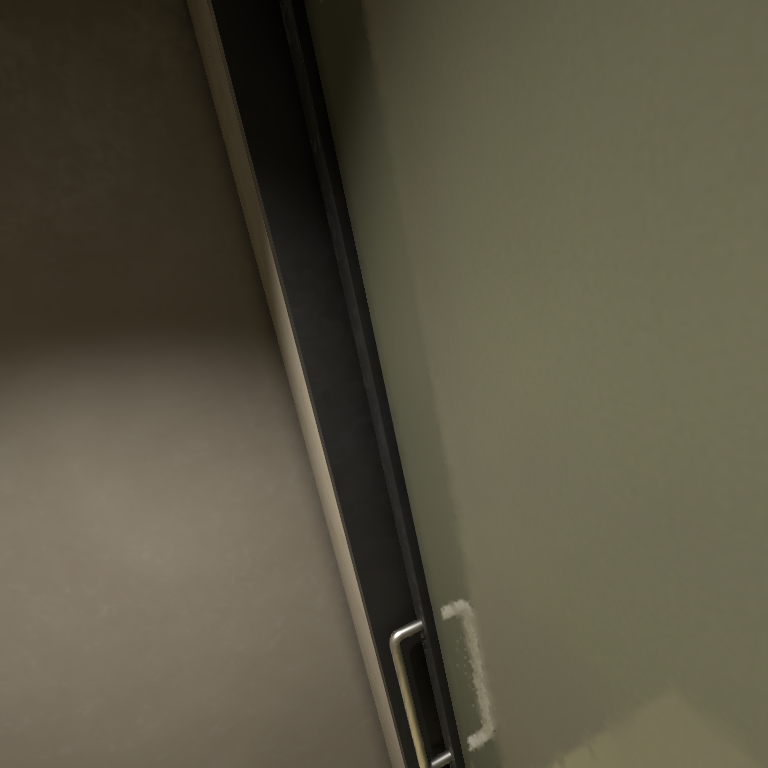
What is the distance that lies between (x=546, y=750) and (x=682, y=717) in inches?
8.66

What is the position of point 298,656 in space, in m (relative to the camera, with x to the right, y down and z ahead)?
(-0.210, 0.669, 1.050)

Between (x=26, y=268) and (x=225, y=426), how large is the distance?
0.438 meters

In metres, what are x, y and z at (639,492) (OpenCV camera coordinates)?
(0.113, 0.048, 0.190)

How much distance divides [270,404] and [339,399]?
0.414m

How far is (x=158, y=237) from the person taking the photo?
0.800 m

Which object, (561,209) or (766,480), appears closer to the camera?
(766,480)

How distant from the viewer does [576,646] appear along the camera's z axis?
0.273 m

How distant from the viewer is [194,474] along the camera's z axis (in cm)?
89.5

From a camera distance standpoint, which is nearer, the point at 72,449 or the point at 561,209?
the point at 561,209

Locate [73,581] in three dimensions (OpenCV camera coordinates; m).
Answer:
(-0.620, 0.394, 0.854)

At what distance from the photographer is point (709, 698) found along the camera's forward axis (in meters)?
0.185

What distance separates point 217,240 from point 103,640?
0.857m

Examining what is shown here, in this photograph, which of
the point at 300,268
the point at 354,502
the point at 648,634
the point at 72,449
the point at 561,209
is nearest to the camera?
the point at 561,209

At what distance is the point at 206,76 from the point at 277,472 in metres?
0.783

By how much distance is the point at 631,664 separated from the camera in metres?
0.227

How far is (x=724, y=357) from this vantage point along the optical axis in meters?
0.141

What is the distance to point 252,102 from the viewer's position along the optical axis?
0.463m

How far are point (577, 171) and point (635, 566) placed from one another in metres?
0.181

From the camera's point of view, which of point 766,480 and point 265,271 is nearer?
point 766,480

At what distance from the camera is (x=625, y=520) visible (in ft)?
0.665

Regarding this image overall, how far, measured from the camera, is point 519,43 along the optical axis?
185 millimetres

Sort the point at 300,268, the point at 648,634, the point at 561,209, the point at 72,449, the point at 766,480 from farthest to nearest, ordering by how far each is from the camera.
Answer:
the point at 72,449
the point at 300,268
the point at 648,634
the point at 561,209
the point at 766,480
